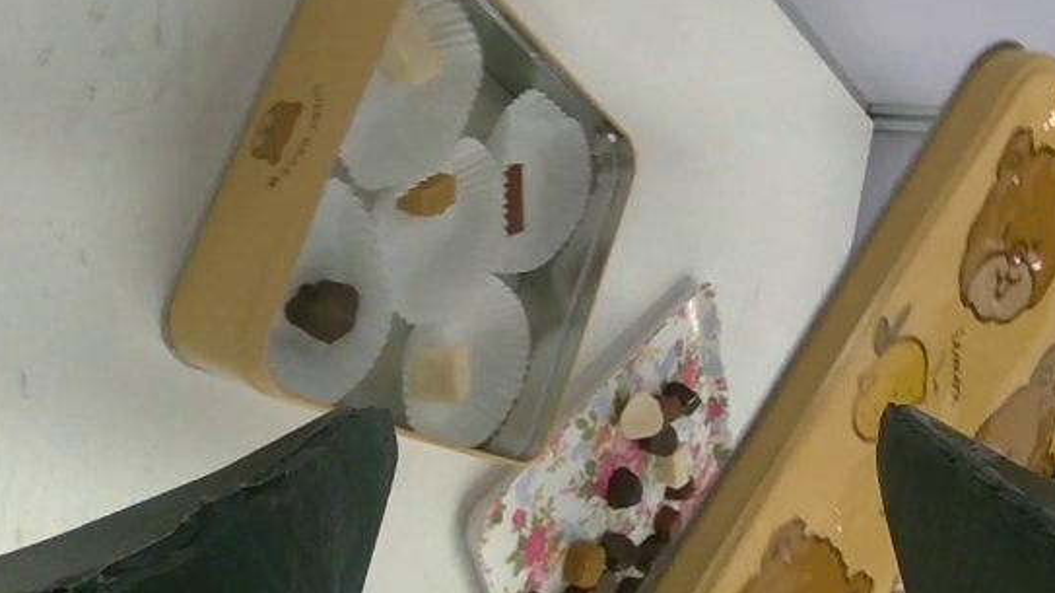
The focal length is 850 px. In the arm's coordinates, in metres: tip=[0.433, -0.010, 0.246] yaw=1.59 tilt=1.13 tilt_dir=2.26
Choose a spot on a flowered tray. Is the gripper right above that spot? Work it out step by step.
Flowered tray: pixel (543, 514)
Where the gripper would land: (7, 261)
Gap right in the picture ≈ 0.262 m
Gap up in the picture ≈ -0.214 m
Picture right, in the arm's axes = (cos(yaw), sin(yaw)) = (cos(1.59), sin(1.59)) = (-0.019, 1.000)
Picture up, in the arm's axes = (-sin(yaw), cos(yaw)) = (-1.000, -0.019)
Move = gap right · picture right + gap up · picture up = 0.262 · (-0.019, 1.000) + (-0.214) · (-1.000, -0.019) = (0.209, 0.266) m
New position = tip + move = (0.433, -0.010) + (0.209, 0.266) = (0.642, 0.256) m
Length of the move = √(0.209² + 0.266²) = 0.338 m
Lined up (within 0.02 m)? 0.338 ≥ 0.02, so no
